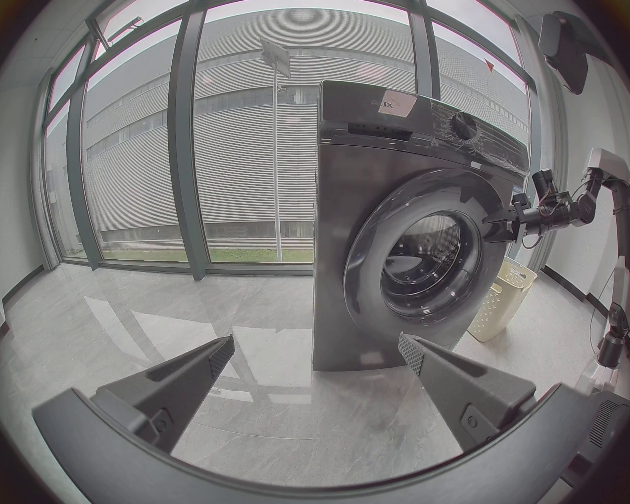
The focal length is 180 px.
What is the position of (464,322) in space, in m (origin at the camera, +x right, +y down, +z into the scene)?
(0.546, 0.260, 0.503)

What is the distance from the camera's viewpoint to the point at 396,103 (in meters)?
0.24

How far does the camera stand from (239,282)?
111.9 centimetres

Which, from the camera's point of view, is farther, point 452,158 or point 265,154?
point 265,154

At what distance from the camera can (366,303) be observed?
390 mm

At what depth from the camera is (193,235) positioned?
3.339 ft

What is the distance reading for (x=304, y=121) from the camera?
0.87 meters

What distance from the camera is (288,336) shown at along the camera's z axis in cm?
75.1

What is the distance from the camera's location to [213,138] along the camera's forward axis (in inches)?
34.17

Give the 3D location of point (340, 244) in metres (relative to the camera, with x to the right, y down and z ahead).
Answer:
(0.053, -0.015, 0.366)

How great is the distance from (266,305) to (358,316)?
0.66 metres

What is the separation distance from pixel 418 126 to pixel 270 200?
0.94 m

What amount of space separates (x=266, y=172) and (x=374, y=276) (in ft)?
3.01

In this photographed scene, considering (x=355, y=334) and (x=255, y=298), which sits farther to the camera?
(x=255, y=298)

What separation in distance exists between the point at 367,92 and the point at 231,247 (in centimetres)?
120.0

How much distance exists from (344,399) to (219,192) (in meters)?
1.25

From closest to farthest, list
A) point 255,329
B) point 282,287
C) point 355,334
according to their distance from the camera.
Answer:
point 355,334
point 255,329
point 282,287

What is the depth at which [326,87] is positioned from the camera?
235mm

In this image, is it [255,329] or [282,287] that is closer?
[255,329]

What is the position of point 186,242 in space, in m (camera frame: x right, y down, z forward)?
(-0.827, -0.057, 0.989)

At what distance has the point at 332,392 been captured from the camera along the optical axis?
525 millimetres

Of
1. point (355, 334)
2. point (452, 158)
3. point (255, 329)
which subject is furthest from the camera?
point (255, 329)

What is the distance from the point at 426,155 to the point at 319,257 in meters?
0.30
